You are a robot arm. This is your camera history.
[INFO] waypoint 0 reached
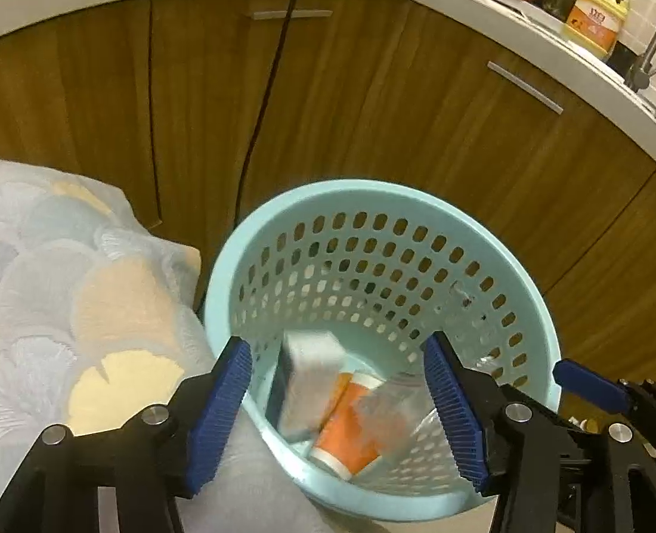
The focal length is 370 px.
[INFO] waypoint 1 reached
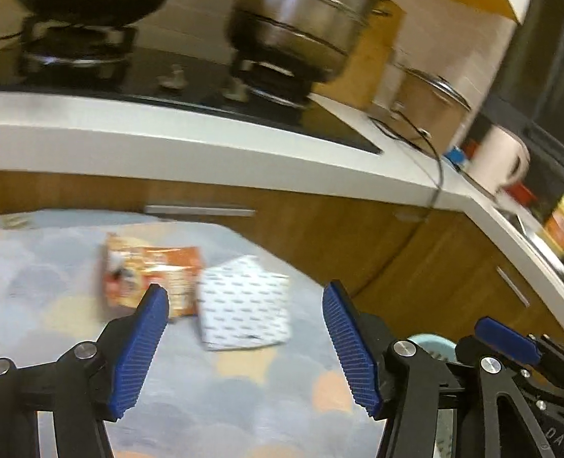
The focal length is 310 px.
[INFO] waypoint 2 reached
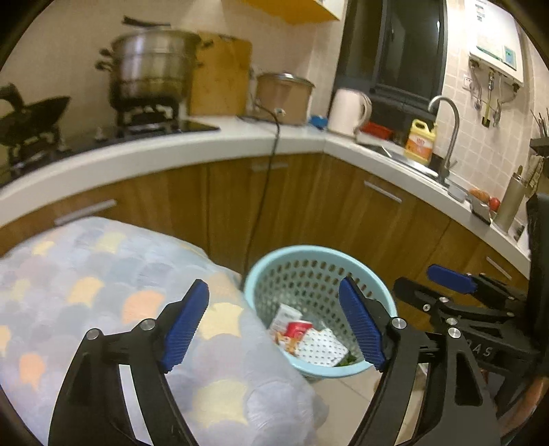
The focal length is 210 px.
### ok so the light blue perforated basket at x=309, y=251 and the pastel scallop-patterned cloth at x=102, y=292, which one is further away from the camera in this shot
the light blue perforated basket

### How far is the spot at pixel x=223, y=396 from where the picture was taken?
about 6 inches

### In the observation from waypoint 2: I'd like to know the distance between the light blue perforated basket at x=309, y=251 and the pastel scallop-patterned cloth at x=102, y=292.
about 15 inches

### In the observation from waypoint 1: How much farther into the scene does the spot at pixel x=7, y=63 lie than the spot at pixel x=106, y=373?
about 8 inches

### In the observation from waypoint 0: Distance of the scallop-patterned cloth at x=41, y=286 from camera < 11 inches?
yes

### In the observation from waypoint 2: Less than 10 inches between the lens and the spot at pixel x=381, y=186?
no

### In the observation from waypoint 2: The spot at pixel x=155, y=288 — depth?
about 9 inches

